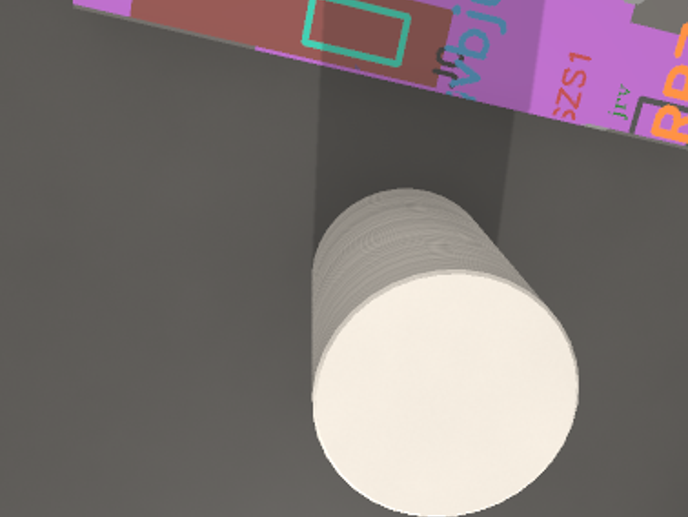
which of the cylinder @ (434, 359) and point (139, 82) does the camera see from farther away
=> I'd go with point (139, 82).
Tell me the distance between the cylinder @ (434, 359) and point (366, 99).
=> The distance is about 4.0 in.
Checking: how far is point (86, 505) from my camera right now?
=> About 10.8 in from the camera.
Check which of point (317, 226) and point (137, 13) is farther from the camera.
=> The farther one is point (317, 226).
